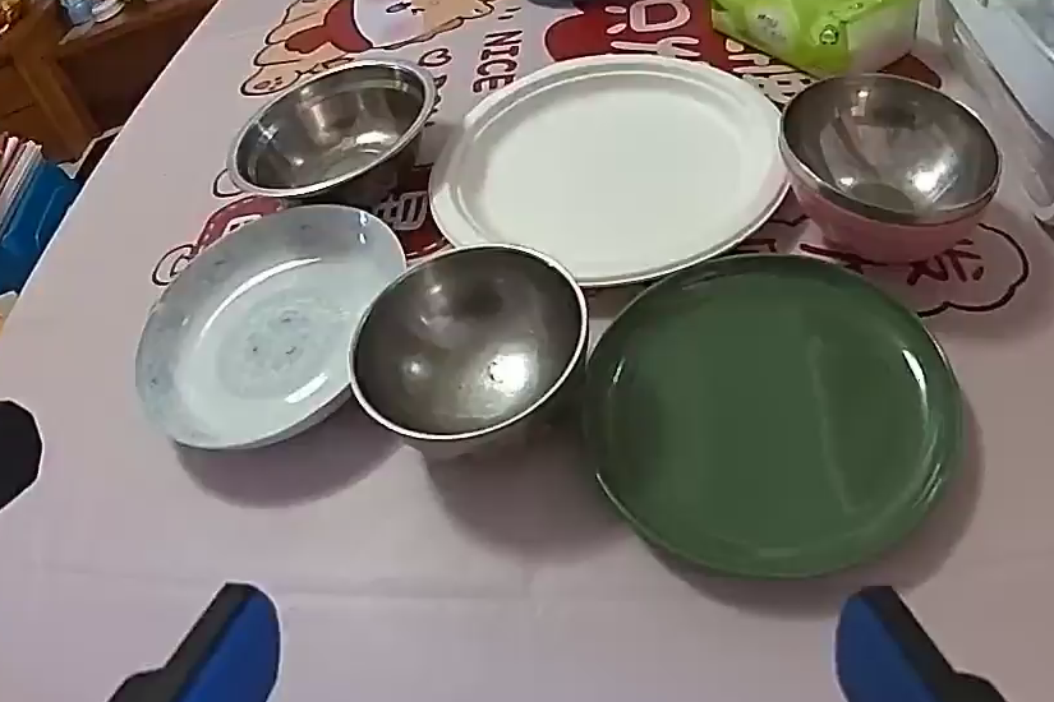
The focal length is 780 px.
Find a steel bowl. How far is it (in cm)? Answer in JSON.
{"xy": [473, 347], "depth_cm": 37.8}
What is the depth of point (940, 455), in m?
0.316
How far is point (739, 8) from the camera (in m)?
0.524
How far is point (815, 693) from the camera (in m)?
0.286
